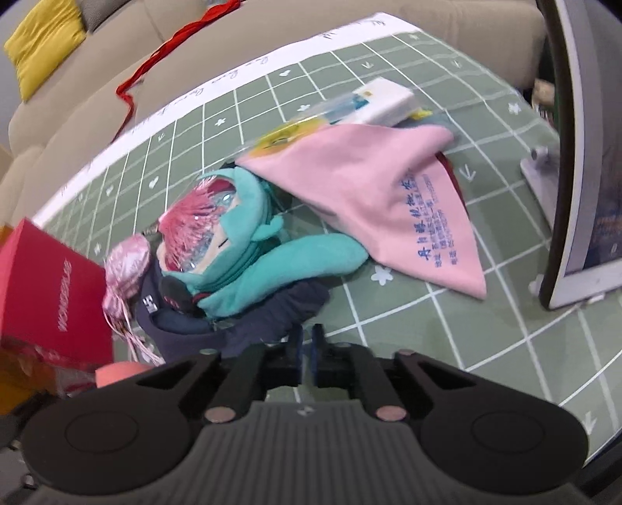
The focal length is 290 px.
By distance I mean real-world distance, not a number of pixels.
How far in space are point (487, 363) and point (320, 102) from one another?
10.43 inches

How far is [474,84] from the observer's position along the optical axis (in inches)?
8.46

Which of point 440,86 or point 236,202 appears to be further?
point 440,86

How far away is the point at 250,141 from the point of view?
0.26 meters

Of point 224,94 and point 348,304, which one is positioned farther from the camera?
point 224,94

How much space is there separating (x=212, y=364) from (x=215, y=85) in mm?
409

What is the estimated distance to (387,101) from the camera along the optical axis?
165mm

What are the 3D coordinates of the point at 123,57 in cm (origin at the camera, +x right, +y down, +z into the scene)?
(-66.9, -75.0, 70.8)

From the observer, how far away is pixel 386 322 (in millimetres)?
159

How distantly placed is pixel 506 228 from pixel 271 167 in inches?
6.29

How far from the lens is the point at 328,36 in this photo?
13.14 inches

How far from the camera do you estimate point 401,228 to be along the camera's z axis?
0.548 ft

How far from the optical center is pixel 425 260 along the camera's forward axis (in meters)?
0.16

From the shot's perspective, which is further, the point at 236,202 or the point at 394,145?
the point at 236,202

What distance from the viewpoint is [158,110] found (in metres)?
0.38

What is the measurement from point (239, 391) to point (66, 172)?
2.285 feet

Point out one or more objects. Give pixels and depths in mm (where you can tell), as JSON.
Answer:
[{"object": "monitor", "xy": [583, 155]}, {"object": "white packet", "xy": [385, 103], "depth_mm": 165}, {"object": "navy cloth", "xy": [249, 323], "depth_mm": 168}]

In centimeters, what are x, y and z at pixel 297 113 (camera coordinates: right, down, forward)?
(-0.8, -14.8, 26.3)
